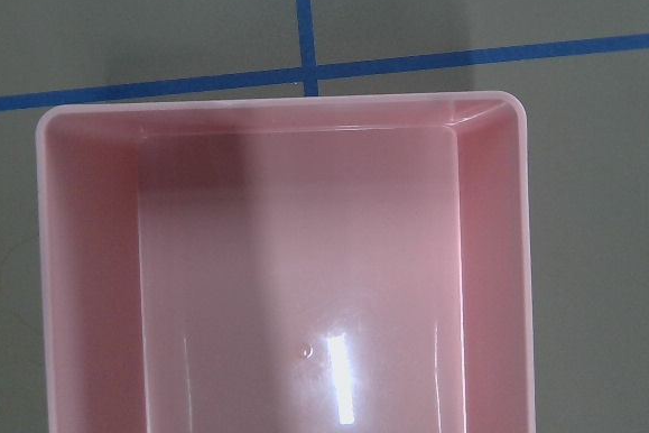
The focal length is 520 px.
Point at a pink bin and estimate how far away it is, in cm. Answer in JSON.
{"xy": [291, 265], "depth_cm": 35.5}
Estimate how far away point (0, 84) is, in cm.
36.0
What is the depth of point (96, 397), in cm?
29.9
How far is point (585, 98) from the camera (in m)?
0.35
